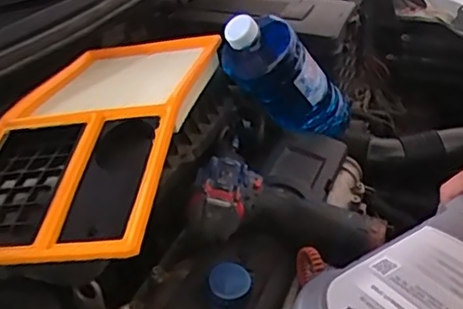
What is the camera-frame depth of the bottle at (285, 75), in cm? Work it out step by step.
Edge pixels: (229, 20), (342, 134)
Real size across the view ≈ 21.8 cm
Size in the image = √((342 − 229)² + (134 − 20)²) = 161 px
Focal length ≈ 570 px
Depth = focal length × real size / size in the image = 570 × 21.8 / 161 = 77.2 cm
